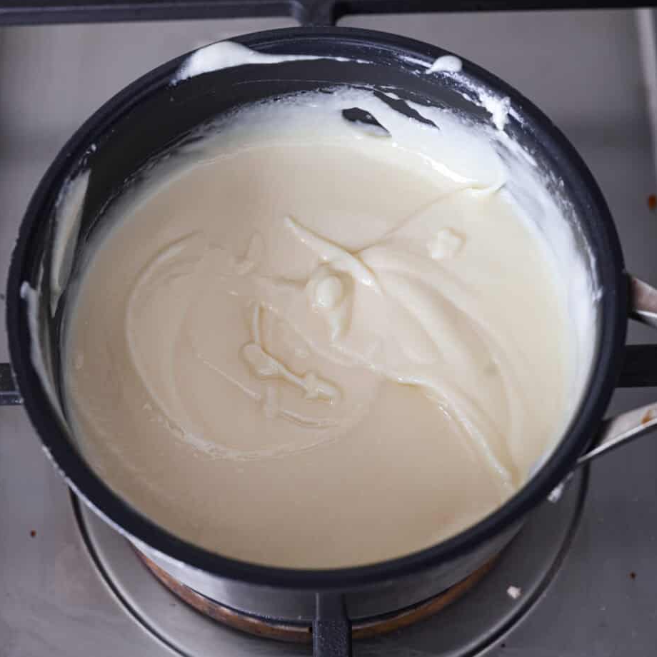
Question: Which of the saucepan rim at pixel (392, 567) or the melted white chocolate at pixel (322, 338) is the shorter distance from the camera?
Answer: the saucepan rim

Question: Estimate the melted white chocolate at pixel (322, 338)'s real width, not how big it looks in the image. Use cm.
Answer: about 16.1cm

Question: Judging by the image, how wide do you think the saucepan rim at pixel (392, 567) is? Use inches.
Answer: about 6.6in

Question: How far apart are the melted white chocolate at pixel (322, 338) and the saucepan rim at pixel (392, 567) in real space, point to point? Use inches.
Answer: about 4.4in

